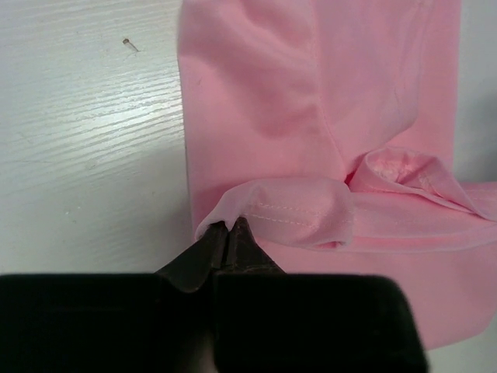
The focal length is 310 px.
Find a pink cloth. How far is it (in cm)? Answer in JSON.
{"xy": [320, 101], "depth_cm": 20.6}
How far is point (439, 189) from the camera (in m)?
0.203
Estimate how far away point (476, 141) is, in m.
0.259
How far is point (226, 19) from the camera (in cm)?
18.4
